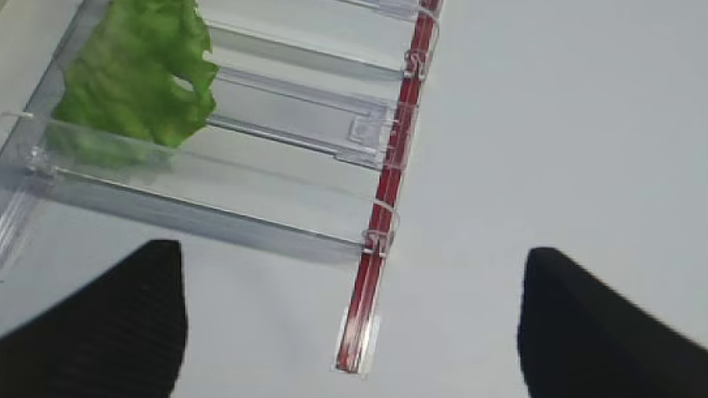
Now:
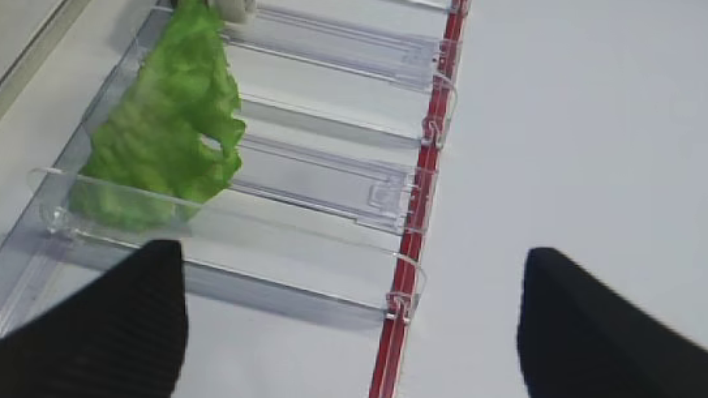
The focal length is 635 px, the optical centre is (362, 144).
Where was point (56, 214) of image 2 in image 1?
[34, 153]
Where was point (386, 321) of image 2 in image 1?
[363, 255]
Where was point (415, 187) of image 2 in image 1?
[396, 122]
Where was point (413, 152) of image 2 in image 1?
[395, 84]
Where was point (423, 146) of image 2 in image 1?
[405, 79]
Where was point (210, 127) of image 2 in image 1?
[182, 68]
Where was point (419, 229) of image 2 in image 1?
[398, 165]
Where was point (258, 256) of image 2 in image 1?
[238, 192]
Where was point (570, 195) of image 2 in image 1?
[551, 128]
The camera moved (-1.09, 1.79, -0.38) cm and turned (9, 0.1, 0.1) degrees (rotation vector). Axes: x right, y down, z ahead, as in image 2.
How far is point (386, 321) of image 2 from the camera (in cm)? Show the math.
Same point in image 1: (363, 255)
Lens distortion: small
Corrected for the turn = (363, 255) rotated by (-9, -0.1, -0.1) degrees = (362, 362)
Shift in y = 362 − 321 = 41 px
Pixels from centre = 362 − 144 = 218 px
Depth = (focal length × move down − pixels from centre × move ahead) / shift = (635 × 1.79 − 218 × (-0.38)) / 41 = (1136.65 − (-82.84)) / 41 = 1219.49 / 41 = 29.7 cm
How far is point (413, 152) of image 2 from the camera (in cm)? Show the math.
Same point in image 1: (395, 84)
Lens distortion: small
Corrected for the turn = (395, 84) rotated by (-9, -0.1, -0.1) degrees = (394, 184)
Shift in y = 184 − 152 = 32 px
Pixels from centre = 184 − 144 = 40 px
Depth = (focal length × move down − pixels from centre × move ahead) / shift = (635 × 1.79 − 40 × (-0.38)) / 32 = (1136.65 − (-15.2)) / 32 = 1151.85 / 32 = 36.0 cm
